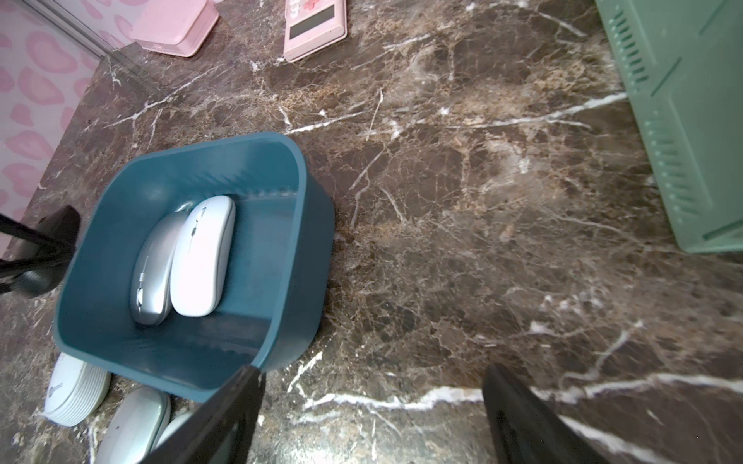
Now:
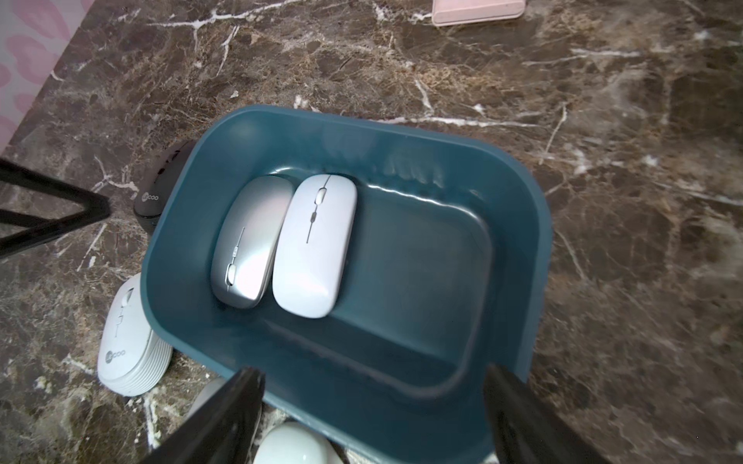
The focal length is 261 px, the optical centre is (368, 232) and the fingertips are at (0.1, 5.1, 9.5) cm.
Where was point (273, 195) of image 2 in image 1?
[174, 225]
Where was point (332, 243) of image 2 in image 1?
[208, 249]
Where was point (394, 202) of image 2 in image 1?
[265, 204]
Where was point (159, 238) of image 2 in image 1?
[72, 277]
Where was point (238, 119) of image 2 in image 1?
[127, 171]
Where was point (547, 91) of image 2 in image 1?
[368, 83]
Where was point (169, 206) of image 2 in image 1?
[79, 250]
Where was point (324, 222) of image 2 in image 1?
[202, 233]
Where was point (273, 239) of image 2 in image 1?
[170, 259]
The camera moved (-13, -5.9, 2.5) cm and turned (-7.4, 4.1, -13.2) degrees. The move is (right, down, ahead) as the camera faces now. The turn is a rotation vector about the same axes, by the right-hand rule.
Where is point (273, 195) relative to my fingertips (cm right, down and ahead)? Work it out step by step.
Match in image 1: (174, 225)
Lens distortion: small
Corrected for the turn = (174, 225) rotated by (7.4, -4.1, 13.2) degrees = (150, 139)
Parallax in x = 150 - 273 = -123 px
Pixels from centre = 150 - 368 = -218 px
Depth = (focal length × move right - pixels from centre × move ahead) / parallax = (261 × (-13) - (-218) × 2.5) / (-123) = (-3393 - (-545)) / (-123) = -2848 / (-123) = 23.2 cm
Right of the camera ≈ -8.4 cm
Down from the camera ≈ -3.1 cm
Offset = (right, down, depth) - fingertips = (-8.4, -3.1, 23.2) - (0.1, 5.1, 9.5) = (-8.5, -8.2, 13.7) cm
Would the fingertips close on that exact spot? no
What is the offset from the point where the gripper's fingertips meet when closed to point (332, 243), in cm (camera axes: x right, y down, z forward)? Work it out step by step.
Match in image 1: (208, 249)
Lens distortion: small
Corrected for the turn = (208, 249) rotated by (7.4, -4.1, 13.2) degrees = (184, 174)
Parallax in x = 184 - 332 = -148 px
Pixels from centre = 184 - 368 = -184 px
Depth = (focal length × move right - pixels from centre × move ahead) / parallax = (261 × (-13) - (-184) × 2.5) / (-148) = (-3393 - (-460)) / (-148) = -2933 / (-148) = 19.8 cm
Right of the camera = (x - centre x) × depth / focal length = (332 - 368) × 19.8 / 261 = -2.7 cm
Down from the camera = (y - centre y) × depth / focal length = (243 - 232) × 19.8 / 261 = 0.8 cm
Offset = (right, down, depth) - fingertips = (-2.7, 0.8, 19.8) - (0.1, 5.1, 9.5) = (-2.8, -4.3, 10.3) cm
Would the fingertips close on that exact spot? no
